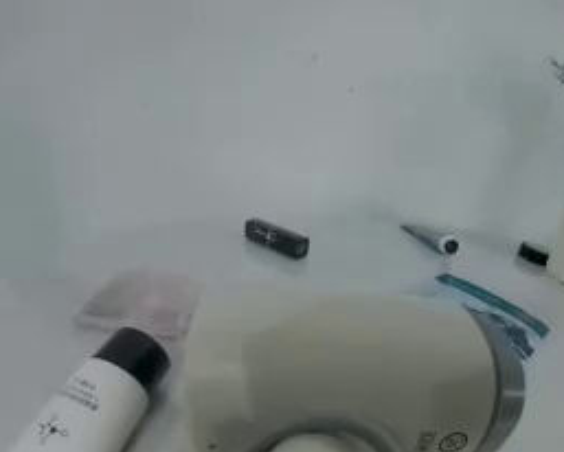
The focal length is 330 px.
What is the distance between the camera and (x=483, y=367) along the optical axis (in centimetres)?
7.9

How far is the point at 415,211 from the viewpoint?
0.503m

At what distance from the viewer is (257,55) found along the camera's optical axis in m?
0.481

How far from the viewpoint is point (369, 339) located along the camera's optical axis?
82 millimetres

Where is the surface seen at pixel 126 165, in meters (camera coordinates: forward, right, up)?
(0.542, -0.248, 0.107)

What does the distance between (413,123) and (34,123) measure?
60.8 centimetres

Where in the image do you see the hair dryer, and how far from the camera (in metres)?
[345, 385], 0.077 metres

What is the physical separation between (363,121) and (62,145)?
1.578ft

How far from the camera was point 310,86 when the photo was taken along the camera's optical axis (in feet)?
1.586

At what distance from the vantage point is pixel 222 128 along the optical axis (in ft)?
1.679

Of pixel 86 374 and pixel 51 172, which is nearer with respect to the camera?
pixel 86 374

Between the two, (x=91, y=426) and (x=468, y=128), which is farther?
(x=468, y=128)

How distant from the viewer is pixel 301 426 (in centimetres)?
7.2

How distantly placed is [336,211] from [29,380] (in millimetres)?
444

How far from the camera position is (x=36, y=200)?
1.891ft

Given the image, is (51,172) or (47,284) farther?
(51,172)

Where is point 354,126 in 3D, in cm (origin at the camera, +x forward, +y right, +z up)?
(48.9, 10.0, 14.5)

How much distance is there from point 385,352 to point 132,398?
106 mm

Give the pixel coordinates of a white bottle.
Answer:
(60, 439)
